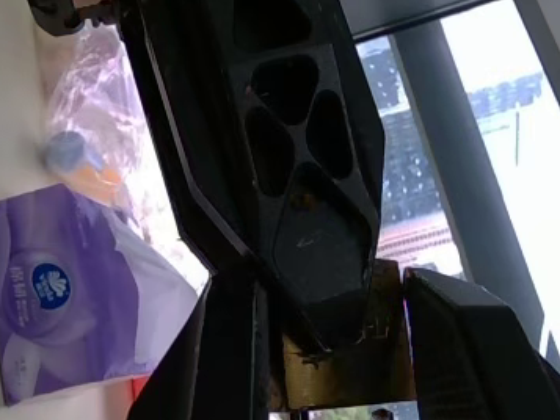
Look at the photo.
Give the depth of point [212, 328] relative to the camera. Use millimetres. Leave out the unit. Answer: 74
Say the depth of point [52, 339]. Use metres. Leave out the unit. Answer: 0.330
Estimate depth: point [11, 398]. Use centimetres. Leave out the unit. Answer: 32.3
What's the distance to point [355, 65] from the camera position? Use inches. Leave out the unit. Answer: 3.7
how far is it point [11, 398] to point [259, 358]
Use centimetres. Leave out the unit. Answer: 30.2
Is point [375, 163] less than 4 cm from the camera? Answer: no
